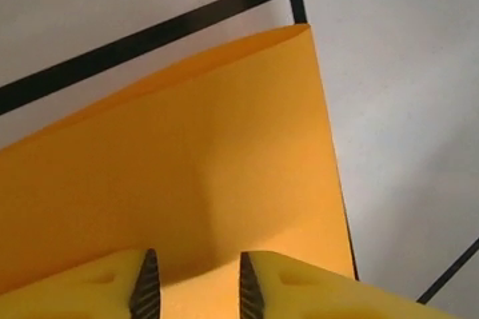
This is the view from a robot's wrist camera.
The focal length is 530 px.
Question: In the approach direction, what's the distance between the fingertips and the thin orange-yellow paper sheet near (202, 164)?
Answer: About 9 mm.

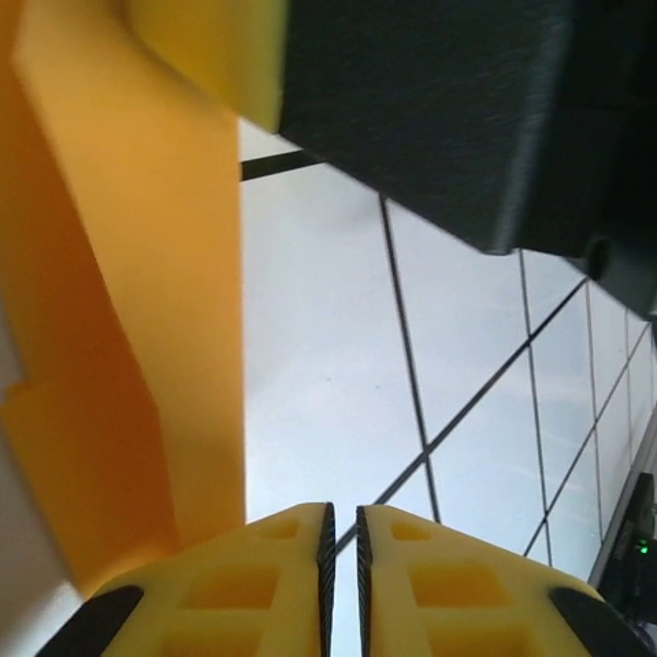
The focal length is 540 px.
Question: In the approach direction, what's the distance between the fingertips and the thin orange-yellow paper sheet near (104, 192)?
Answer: About 17 mm.

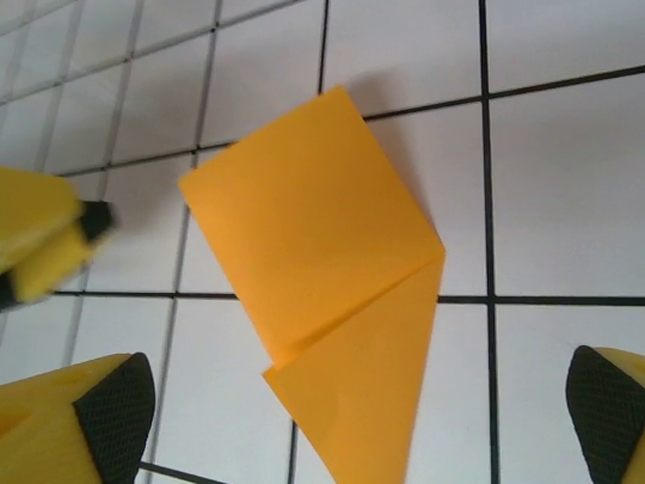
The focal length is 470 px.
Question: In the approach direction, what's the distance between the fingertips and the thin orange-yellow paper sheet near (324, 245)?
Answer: About 128 mm.

